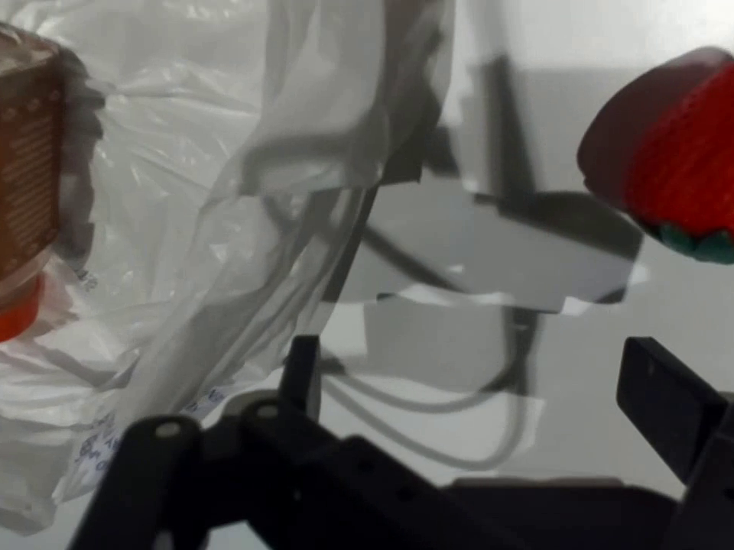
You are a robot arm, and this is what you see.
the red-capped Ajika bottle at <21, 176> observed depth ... 18.1 cm
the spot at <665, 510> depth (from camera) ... 8.8 cm
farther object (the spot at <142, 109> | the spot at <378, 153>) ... The spot at <142, 109>
